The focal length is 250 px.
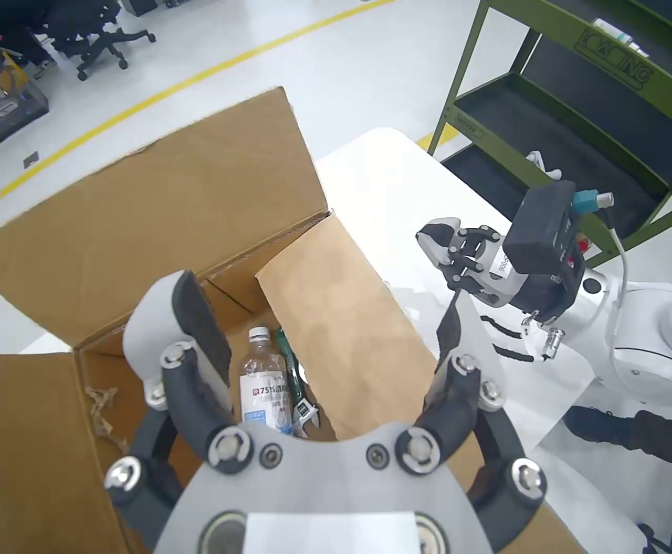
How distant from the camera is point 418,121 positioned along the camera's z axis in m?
1.418

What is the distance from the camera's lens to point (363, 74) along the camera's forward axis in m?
1.592

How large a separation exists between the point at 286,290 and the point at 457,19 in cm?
286.5

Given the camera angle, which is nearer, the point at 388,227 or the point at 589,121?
the point at 388,227

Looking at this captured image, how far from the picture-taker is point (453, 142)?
4.431 feet

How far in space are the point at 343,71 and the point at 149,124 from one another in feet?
4.238

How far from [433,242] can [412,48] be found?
2.186m

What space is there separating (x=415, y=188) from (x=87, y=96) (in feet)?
8.170

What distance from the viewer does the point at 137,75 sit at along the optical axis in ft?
5.535

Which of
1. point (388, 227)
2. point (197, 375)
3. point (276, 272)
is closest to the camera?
point (197, 375)

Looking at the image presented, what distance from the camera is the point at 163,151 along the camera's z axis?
0.201 metres

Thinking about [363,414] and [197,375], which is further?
[363,414]

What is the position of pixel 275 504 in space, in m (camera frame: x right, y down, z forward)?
(-0.011, 0.048, 0.051)

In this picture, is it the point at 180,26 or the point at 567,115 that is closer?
the point at 567,115

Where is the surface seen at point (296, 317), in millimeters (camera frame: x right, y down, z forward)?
(-34, 41, 274)

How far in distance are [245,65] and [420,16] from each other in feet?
4.890

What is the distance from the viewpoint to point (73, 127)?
4.980ft

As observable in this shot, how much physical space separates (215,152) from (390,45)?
7.352 feet

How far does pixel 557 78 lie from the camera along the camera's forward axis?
0.753 metres

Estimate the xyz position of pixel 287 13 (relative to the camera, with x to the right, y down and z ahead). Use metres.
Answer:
(-0.329, -2.204, 1.928)

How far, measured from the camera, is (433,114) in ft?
4.725

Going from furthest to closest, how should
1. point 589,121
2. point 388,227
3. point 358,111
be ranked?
point 358,111
point 589,121
point 388,227

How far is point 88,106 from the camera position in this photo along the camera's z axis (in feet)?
5.206
